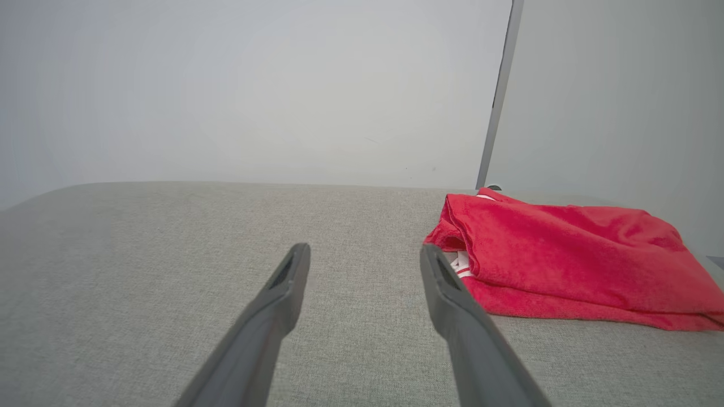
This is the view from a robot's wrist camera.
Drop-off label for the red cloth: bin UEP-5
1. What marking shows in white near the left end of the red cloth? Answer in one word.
Stripes
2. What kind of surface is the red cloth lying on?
A grey, fabric-like surface
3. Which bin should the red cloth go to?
Bin UEP-5
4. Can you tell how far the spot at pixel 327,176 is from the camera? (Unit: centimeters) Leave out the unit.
71
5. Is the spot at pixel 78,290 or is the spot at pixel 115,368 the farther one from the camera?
spot at pixel 78,290
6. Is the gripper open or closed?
It is open
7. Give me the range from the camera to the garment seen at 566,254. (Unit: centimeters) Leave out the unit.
24
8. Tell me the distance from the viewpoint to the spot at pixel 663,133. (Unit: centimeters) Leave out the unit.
55
